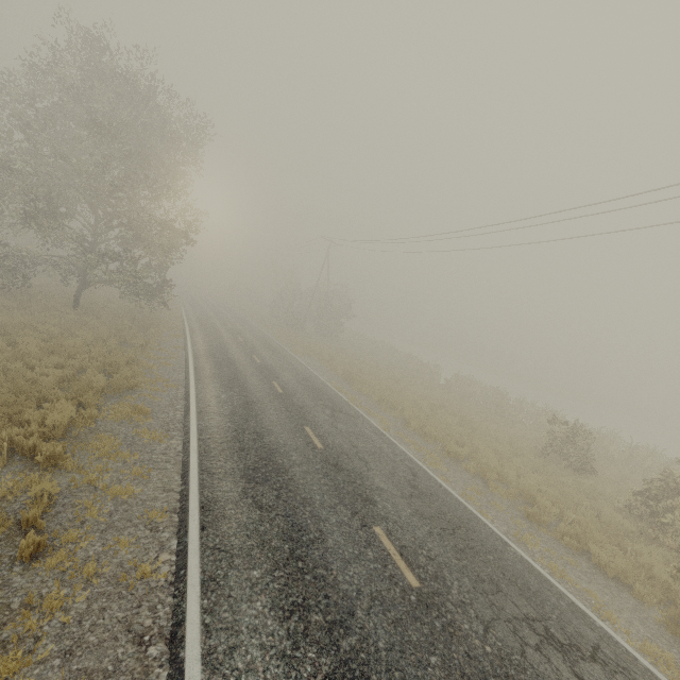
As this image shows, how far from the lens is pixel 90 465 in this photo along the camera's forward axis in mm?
7168

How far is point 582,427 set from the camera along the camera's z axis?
15.9 meters

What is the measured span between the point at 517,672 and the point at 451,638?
95 cm

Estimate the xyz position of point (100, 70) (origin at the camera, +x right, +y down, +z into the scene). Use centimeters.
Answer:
(-1037, -1166, 1472)

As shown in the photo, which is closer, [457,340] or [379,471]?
[379,471]

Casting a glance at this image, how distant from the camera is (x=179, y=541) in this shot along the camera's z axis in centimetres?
581

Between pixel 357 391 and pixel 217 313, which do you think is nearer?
pixel 357 391

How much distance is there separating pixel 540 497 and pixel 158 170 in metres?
23.2

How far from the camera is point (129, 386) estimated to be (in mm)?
11609

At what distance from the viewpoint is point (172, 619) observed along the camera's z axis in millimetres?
4531

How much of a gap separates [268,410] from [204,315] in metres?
23.3

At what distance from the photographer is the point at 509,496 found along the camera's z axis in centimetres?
1113

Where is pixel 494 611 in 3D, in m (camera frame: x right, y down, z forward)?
(2.67, 4.69, 5.88)

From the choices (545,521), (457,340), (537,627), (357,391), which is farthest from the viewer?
(457,340)

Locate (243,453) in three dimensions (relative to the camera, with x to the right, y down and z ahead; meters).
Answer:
(-2.54, 2.99, 8.98)

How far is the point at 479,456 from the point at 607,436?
479 inches

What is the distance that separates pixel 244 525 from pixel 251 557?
0.77 metres

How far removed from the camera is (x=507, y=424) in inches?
808

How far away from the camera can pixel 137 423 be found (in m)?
9.50

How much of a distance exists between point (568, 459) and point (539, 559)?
34.0ft

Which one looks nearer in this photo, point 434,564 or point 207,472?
point 434,564

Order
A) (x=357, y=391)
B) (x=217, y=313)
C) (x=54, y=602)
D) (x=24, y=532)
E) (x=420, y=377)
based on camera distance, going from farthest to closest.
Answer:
(x=217, y=313)
(x=420, y=377)
(x=357, y=391)
(x=24, y=532)
(x=54, y=602)
